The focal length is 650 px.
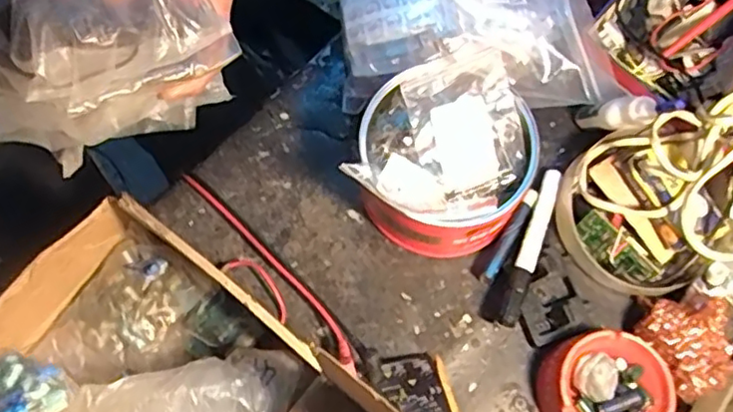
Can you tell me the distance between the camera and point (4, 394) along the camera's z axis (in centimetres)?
30.0

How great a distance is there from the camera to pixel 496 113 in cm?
46.0

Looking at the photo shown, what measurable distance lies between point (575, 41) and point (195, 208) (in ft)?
1.135

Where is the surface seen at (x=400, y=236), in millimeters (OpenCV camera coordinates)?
(26, 24, 501)

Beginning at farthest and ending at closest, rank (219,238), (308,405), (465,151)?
1. (219,238)
2. (465,151)
3. (308,405)

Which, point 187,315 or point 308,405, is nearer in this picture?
point 308,405

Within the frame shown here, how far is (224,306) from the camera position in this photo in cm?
47.3

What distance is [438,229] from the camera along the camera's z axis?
1.499 ft

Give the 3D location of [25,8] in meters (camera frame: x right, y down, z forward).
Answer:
(-0.178, -0.103, 0.339)

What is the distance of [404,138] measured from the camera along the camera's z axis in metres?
0.464

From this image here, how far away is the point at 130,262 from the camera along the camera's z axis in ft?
1.577

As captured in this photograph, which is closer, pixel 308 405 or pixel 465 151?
pixel 308 405

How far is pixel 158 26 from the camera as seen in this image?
0.371 m

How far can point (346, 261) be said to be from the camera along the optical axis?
519mm

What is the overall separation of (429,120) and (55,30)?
0.236 metres

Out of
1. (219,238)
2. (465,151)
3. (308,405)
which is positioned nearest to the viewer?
(308,405)

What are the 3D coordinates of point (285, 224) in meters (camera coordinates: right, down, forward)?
(-0.066, 0.015, 0.531)

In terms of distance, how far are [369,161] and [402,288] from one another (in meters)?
0.113

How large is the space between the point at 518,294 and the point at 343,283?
135 mm

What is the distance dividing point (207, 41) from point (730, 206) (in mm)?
390

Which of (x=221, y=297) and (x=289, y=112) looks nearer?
(x=221, y=297)

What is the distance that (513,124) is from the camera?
463mm

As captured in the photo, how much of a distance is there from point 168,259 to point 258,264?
0.073 metres
